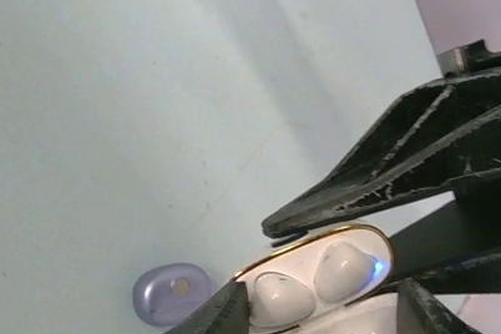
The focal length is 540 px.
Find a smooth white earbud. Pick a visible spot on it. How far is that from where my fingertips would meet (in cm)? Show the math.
Where the fingertips would meet: at (322, 293), depth: about 14.9 cm
Smooth white earbud: at (282, 300), depth: about 14.9 cm
Ahead = object depth - fingertip depth = 14.9 - 14.9 = 0.0 cm
Right of the fingertips: about -1.1 cm
Down from the fingertips: about 0.2 cm
Total distance = sqrt(ahead^2 + right^2 + down^2) = sqrt(0.0^2 + (-1.1)^2 + 0.2^2) = 1.1 cm
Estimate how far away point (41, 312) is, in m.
0.37
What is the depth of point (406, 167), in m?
0.16
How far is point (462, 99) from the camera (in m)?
0.17
